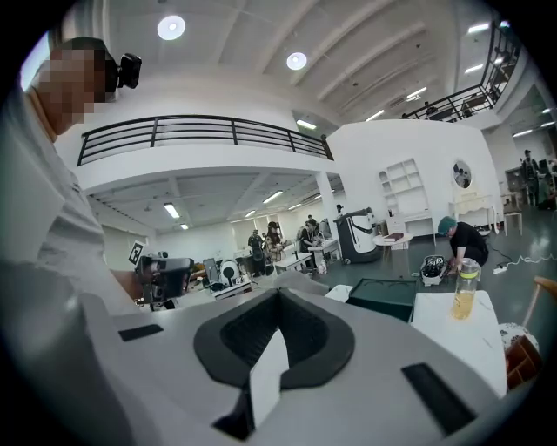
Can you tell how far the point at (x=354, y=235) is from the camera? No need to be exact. 242 centimetres
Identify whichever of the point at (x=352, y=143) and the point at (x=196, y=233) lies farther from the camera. the point at (x=196, y=233)
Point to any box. (x=383, y=296)
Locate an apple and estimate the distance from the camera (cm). This photo doesn't show any apple.
